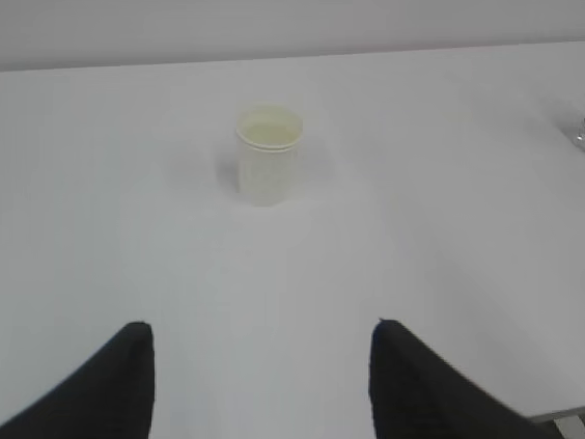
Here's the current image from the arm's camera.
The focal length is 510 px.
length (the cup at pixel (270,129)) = 10.2 cm
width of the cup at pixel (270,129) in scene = 5.5 cm
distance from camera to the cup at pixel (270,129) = 53.4 cm
